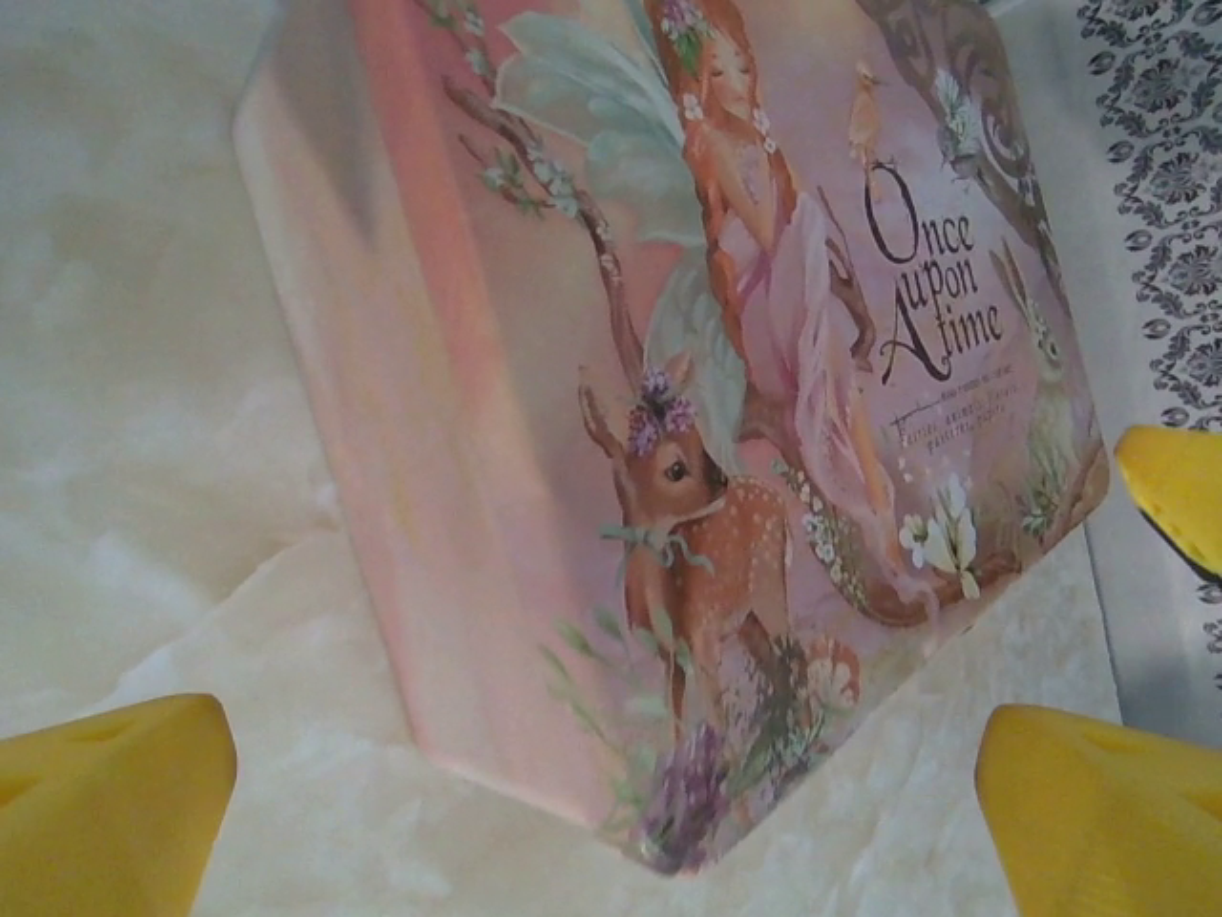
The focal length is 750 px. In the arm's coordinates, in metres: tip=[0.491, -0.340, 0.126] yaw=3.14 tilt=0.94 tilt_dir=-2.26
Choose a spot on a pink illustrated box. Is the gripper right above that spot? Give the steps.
Pink illustrated box: pixel (694, 363)
Spot straight below the gripper: (304, 687)
Error right in the image ~ 0.035 m
Error up in the image ~ 0.061 m
Image right, in the arm's axes = (cos(yaw), sin(yaw)) = (cos(3.14), sin(3.14)) = (-1.000, 0.002)
Image up, in the arm's axes = (-sin(yaw), cos(yaw)) = (-0.002, -1.000)
Move = error right * image right + error up * image up = 0.035 * (-1.000, 0.002) + 0.061 * (-0.002, -1.000) = (-0.035, -0.061) m
Goal = tip + move = (0.491, -0.340) + (-0.035, -0.061) = (0.456, -0.401) m
Length of the move = sqrt((-0.035)**2 + (-0.061)**2) = 0.070 m
Lined up (within 0.02 m)? 0.070 >= 0.02, so no
